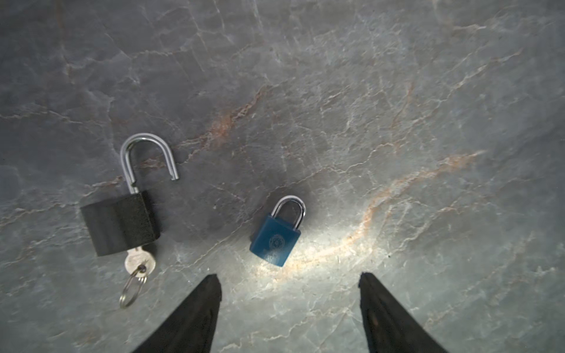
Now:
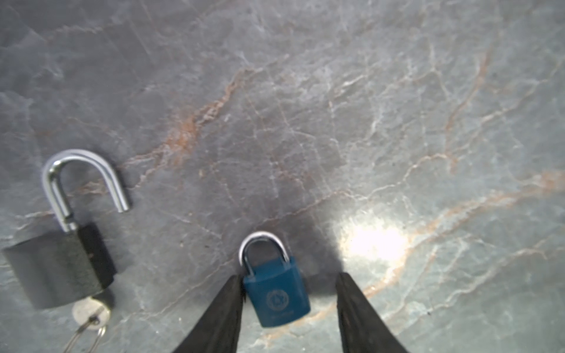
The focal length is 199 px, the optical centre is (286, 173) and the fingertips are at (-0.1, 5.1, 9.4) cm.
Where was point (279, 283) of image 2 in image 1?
[282, 230]
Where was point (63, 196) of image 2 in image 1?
[131, 167]
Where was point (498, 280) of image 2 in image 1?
[432, 230]
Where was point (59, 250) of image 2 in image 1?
[128, 206]
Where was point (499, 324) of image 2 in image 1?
[435, 263]
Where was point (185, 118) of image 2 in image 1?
[225, 114]
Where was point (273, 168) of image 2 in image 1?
[283, 150]
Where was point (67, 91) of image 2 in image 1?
[141, 93]
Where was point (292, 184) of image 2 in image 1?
[296, 162]
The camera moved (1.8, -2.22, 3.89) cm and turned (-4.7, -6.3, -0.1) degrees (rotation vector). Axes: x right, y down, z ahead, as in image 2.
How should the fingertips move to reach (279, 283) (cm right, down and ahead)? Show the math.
Match in image 1: (282, 230)
Lens distortion: small
Corrected for the turn = (282, 230) rotated by (4.7, 6.3, 0.1) degrees = (304, 213)
Parallax in y = 213 - 283 = -70 px
Pixels from centre = 213 - 173 = 40 px
Depth = (focal length * move down - pixels from centre * move ahead) / parallax = (199 * (-2.22) - 40 * 3.89) / (-70) = (-441.78 - 155.6) / (-70) = -597.38 / (-70) = 8.5 cm
Right of the camera ~ -0.3 cm
Down from the camera ~ 4.4 cm
From the fingertips = (right, down, depth) - fingertips = (-0.3, 4.4, 8.5) - (-0.1, 5.1, 9.4) = (-0.2, -0.7, -0.9) cm
Between the fingers? yes
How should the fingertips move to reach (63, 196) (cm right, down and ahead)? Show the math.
Match in image 1: (131, 167)
Lens distortion: small
Corrected for the turn = (131, 167) rotated by (4.7, 6.3, 0.1) degrees = (163, 151)
Parallax in x = 163 - 63 = 100 px
Pixels from centre = 163 - 286 = -123 px
Depth = (focal length * move right - pixels from centre * move ahead) / parallax = (199 * 1.8 - (-123) * 3.89) / 100 = (358.2 - (-478.47)) / 100 = 836.67 / 100 = 8.4 cm
Right of the camera = (x - centre x) * depth / focal length = (63 - 286) * 8.4 / 199 = -9.4 cm
Down from the camera = (y - centre y) * depth / focal length = (196 - 173) * 8.4 / 199 = 1.0 cm
From the fingertips = (right, down, depth) - fingertips = (-9.4, 1.0, 8.4) - (-0.1, 5.1, 9.4) = (-9.3, -4.1, -1.0) cm
Between the fingers? no
